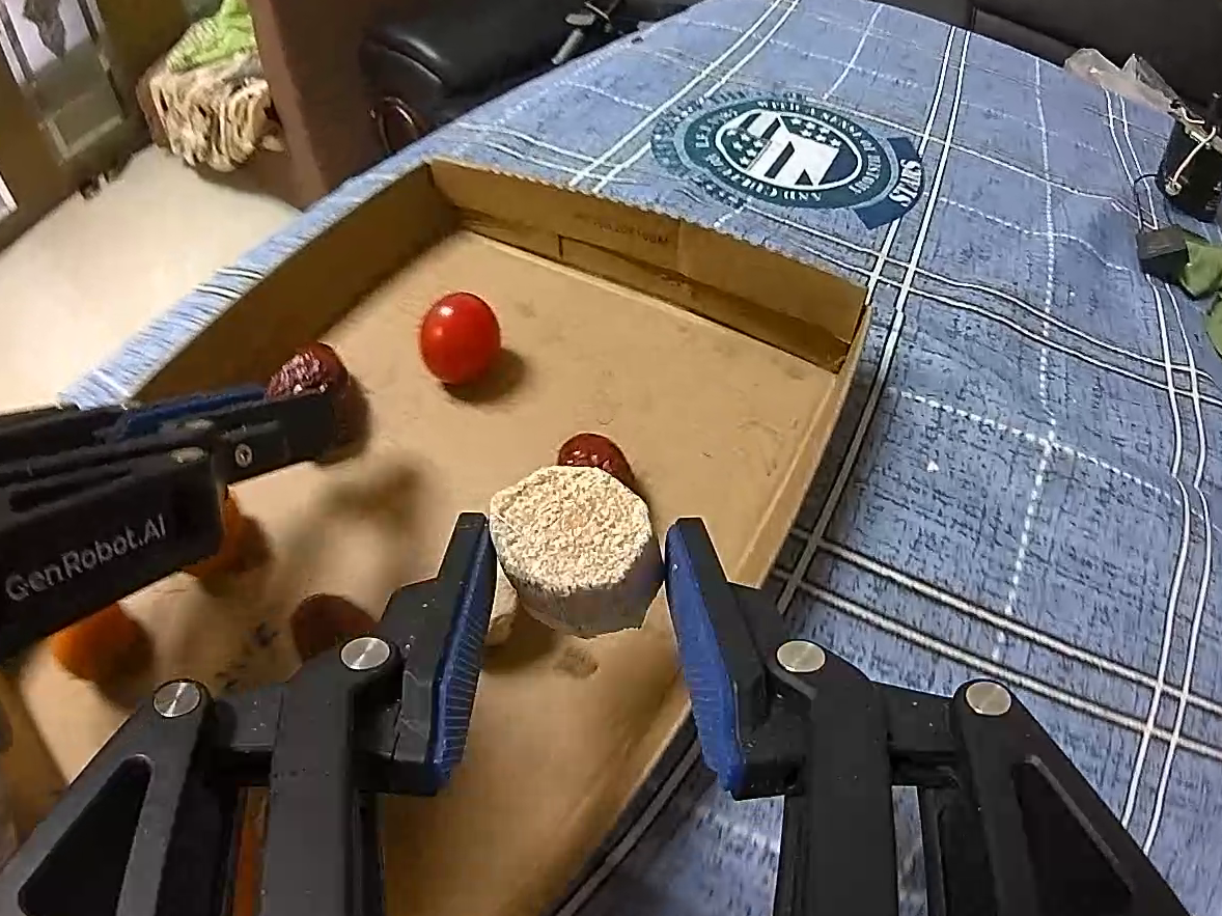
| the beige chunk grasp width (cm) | 2.9 |
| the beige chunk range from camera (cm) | 11.1 |
